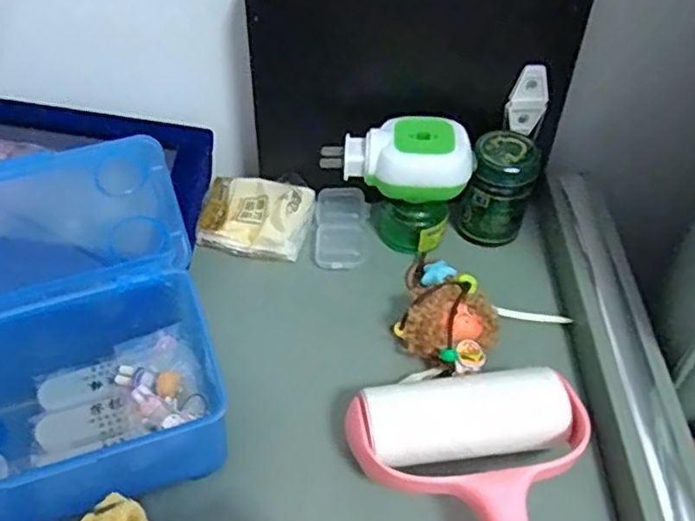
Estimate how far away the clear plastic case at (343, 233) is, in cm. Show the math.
Opposite edges: (342, 187), (339, 270)
Physical size ~ 5.8 cm
Apparent size = sqrt((342 - 339)**2 + (270 - 187)**2) = 83 px
Focal length ~ 660 px
Depth = focal length * physical size / apparent size = 660 * 5.8 / 83 = 46.1 cm
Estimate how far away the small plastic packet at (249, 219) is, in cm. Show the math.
Opposite edges: (202, 208), (309, 226)
Physical size ~ 7.6 cm
Apparent size = sqrt((309 - 202)**2 + (226 - 208)**2) = 109 px
Depth = focal length * physical size / apparent size = 660 * 7.6 / 109 = 46.0 cm
